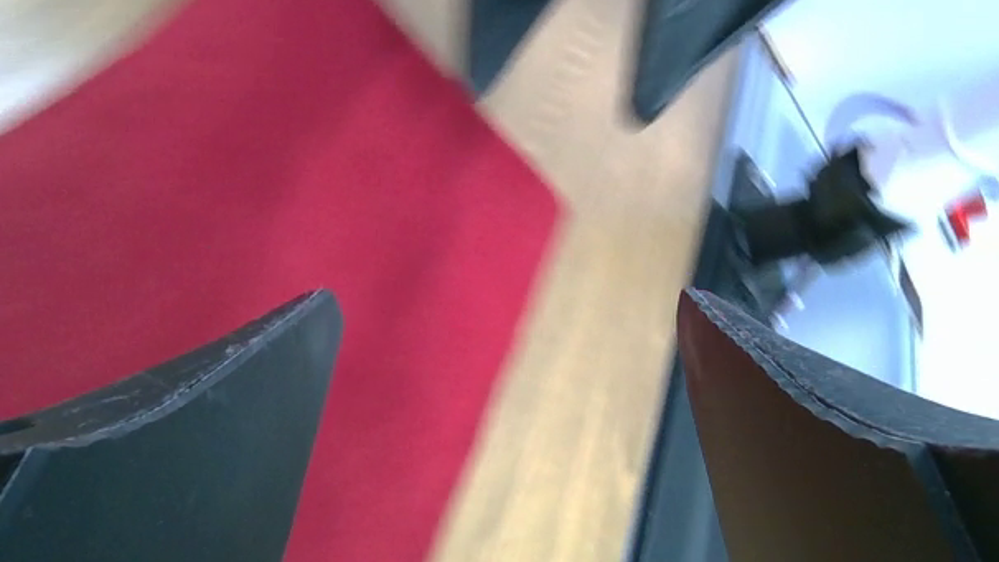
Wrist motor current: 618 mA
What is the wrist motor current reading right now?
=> The wrist motor current is 618 mA.
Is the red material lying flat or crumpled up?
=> Lying flat
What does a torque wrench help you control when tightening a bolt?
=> How tightly it's turned (the torque)
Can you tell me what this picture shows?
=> A close-up from a gripper's camera shows dark gripper fingers over a flat red piece of material on a light wooden surface, with blurry objects in the background on the right.
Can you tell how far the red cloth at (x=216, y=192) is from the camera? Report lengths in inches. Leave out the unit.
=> 10.0
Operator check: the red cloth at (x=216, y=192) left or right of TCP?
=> left
